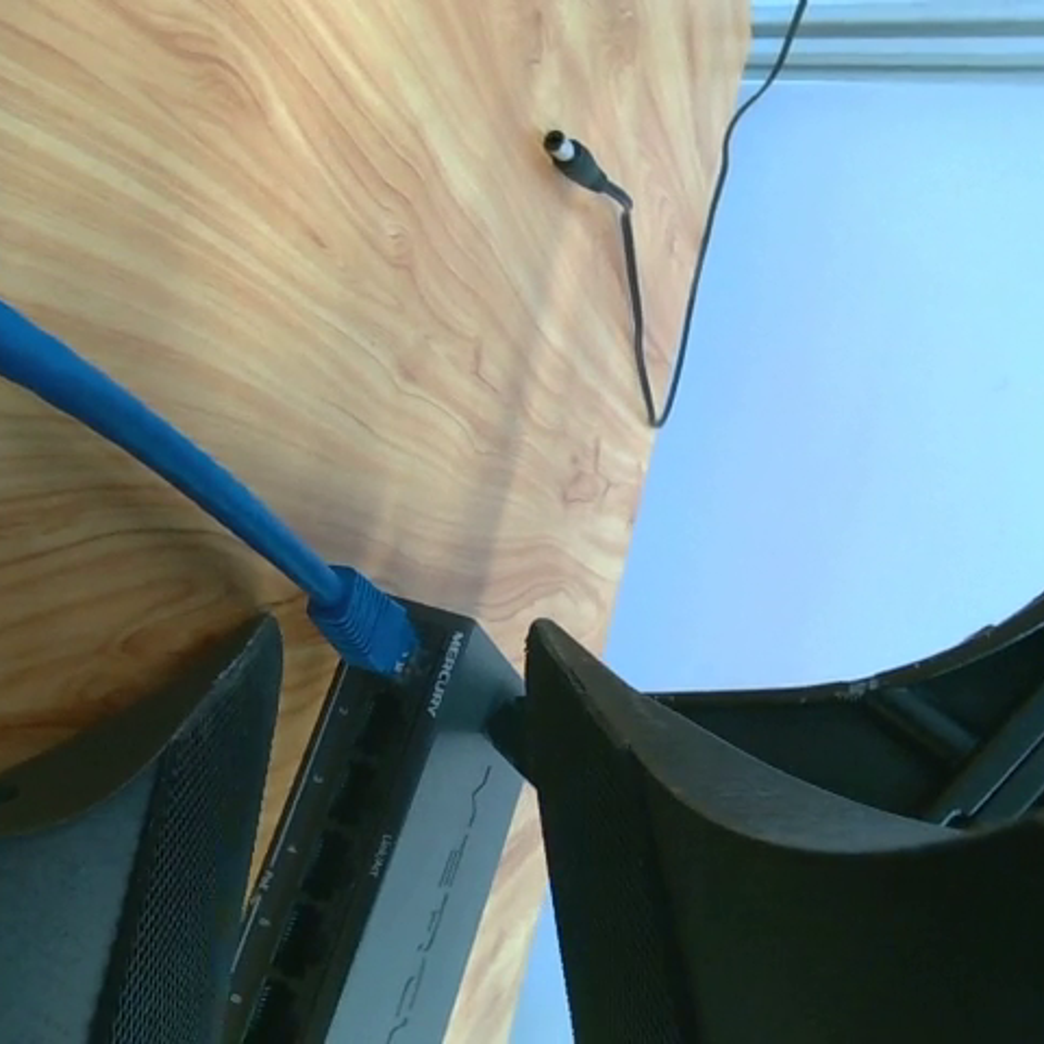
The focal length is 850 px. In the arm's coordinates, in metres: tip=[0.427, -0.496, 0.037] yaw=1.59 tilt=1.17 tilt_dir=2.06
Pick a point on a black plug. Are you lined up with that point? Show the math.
Black plug: pixel (566, 151)
Going straight down, the gripper lands at: (361, 635)
Gap right in the picture ≈ 0.126 m
Gap up in the picture ≈ 0.078 m
Picture right, in the arm's axes = (cos(yaw), sin(yaw)) = (cos(1.59), sin(1.59)) = (-0.019, 1.000)
Picture up, in the arm's axes = (-sin(yaw), cos(yaw)) = (-1.000, -0.019)
Move = gap right × picture right + gap up × picture up = 0.126 × (-0.019, 1.000) + 0.078 × (-1.000, -0.019) = (-0.080, 0.125) m
New position = tip + move = (0.427, -0.496) + (-0.080, 0.125) = (0.347, -0.371) m
Distance to move = √((-0.080)² + 0.125²) = 0.148 m
Lined up (within 0.02 m)? 0.148 ≥ 0.02, so no
